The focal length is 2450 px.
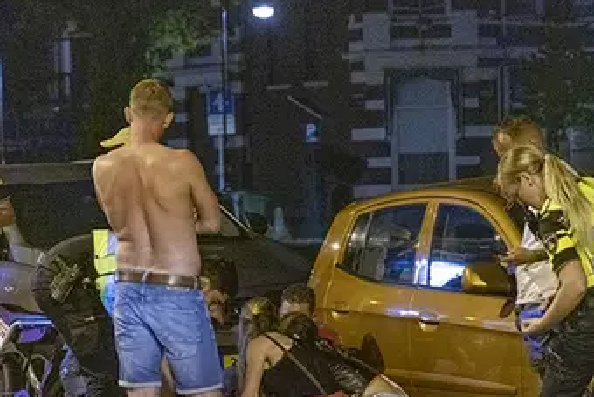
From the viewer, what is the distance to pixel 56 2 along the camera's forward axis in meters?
43.8

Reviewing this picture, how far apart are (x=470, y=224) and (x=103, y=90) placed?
89.9 feet

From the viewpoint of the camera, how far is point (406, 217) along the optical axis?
13.8 m

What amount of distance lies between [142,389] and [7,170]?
623 centimetres

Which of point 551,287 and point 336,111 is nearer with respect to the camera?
point 551,287

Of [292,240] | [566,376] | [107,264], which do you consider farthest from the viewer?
[292,240]

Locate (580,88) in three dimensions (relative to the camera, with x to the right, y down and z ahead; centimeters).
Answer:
(665, -258, 5753)

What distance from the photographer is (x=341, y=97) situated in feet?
215

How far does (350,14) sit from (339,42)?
0.93m

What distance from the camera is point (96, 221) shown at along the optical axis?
16637 mm

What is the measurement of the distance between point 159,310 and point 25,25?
49.2 m

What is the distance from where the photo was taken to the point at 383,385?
41.0ft

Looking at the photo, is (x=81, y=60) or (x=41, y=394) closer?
(x=41, y=394)

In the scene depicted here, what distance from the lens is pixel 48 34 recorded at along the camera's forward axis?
59.5 m

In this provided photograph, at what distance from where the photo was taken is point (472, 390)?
12.8 m

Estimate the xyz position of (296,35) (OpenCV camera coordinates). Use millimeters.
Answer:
(-24, -4387, 66321)

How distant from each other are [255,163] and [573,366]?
189 feet

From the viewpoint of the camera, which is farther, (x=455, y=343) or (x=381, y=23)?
(x=381, y=23)

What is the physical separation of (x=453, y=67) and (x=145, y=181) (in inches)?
2117

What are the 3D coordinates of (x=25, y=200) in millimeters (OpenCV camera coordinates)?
(-1851, 12, 16716)

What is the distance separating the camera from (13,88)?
74.7m

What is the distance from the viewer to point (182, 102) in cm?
7042

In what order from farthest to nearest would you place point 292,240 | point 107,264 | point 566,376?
point 292,240 > point 107,264 > point 566,376
